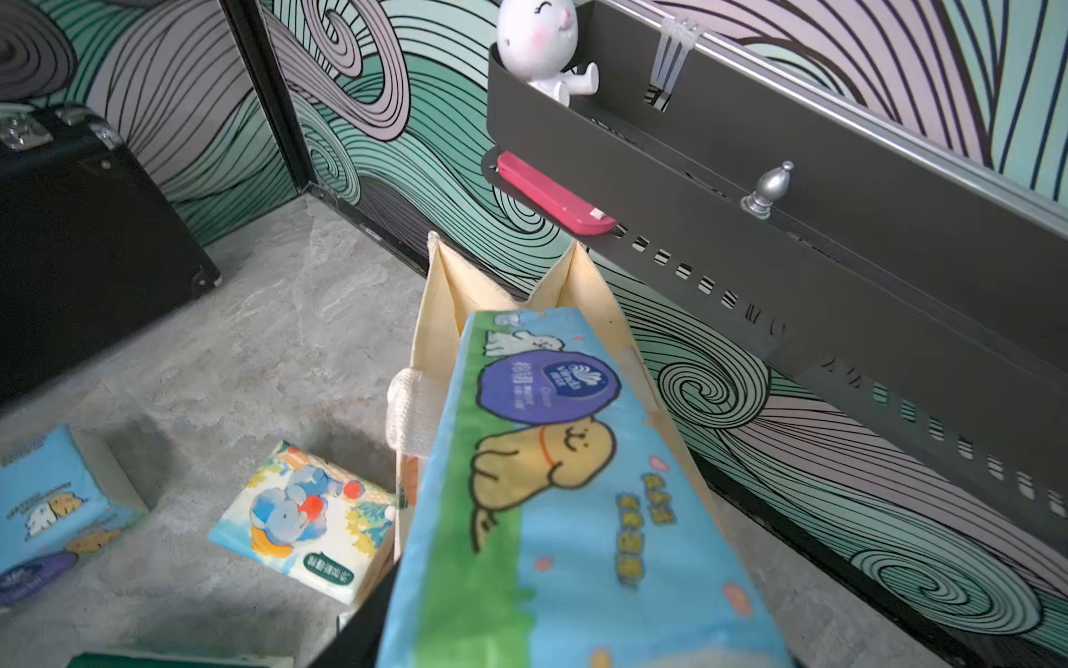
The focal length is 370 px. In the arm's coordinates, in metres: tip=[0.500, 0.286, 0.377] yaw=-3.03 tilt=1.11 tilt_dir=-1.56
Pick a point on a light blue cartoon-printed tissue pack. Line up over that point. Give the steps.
Light blue cartoon-printed tissue pack: at (555, 491)
Going straight down, the gripper lands at: (546, 544)
Error right in the picture ≈ -0.003 m
Error up in the picture ≈ 0.006 m
Picture right, in the arm's axes = (cos(yaw), sin(yaw)) = (cos(-3.03), sin(-3.03)) = (-0.994, -0.111)
Picture up, in the arm's axes = (-sin(yaw), cos(yaw)) = (0.111, -0.994)
Move = error right × picture right + error up × picture up = -0.003 × (-0.994, -0.111) + 0.006 × (0.111, -0.994) = (0.004, -0.006) m
Target = tip + move = (0.500, 0.286) + (0.004, -0.006) = (0.504, 0.280) m
Distance to move = √(0.004² + (-0.006)²) = 0.007 m
Lined up already (within 0.02 m)? 0.007 < 0.02, so yes
